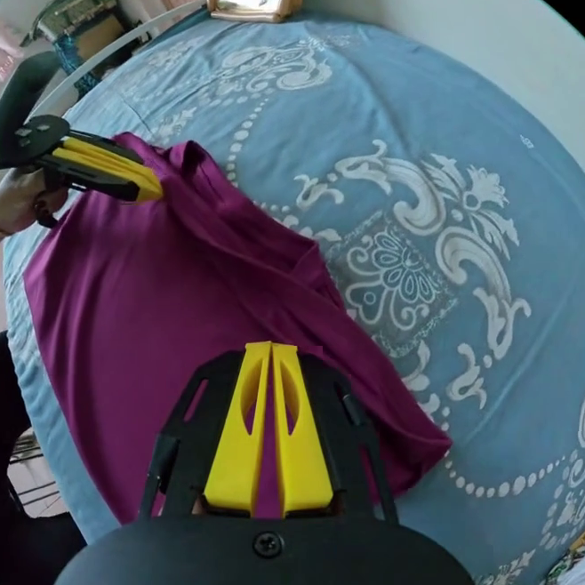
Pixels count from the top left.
<question>How far into the scene is the point at (414,237), counting from the camera in inches? Leave out the unit.</question>
<answer>9.6</answer>
<question>What's the camera's distance to the point at (94,348) in inches? Leave out the unit.</question>
<answer>9.8</answer>
<question>What's the z-distance of the point at (166,225) from the camera in inches? Leave out the unit.</question>
<answer>11.0</answer>
<question>Where along the depth axis is the point at (410,476), counting from the camera in inches? Leave out the unit.</question>
<answer>6.6</answer>
<question>what depth is the point at (233,132) at
Report lengths in inches. Leave out the unit.</question>
<answer>12.7</answer>
<question>which of the point at (311,298) and the point at (364,178) does the camera see from farther away</question>
<answer>point at (364,178)</answer>
